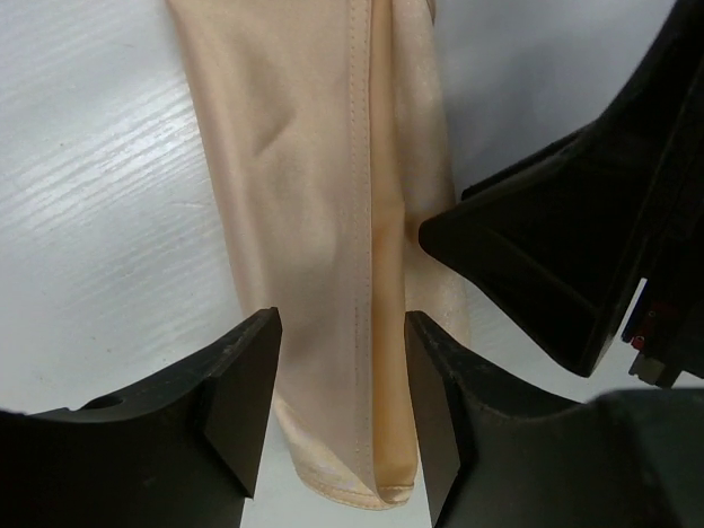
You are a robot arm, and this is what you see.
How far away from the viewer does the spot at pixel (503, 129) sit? approximately 19.0 centimetres
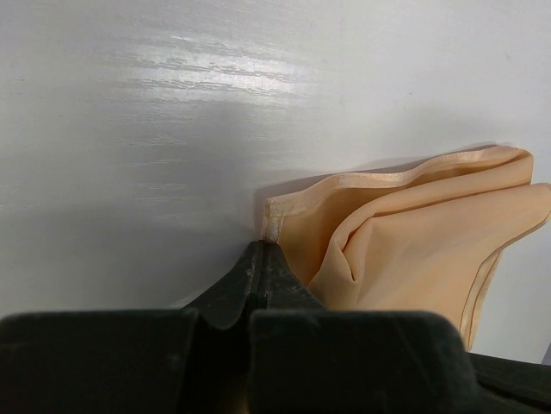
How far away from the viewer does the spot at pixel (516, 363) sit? approximately 10.6 centimetres
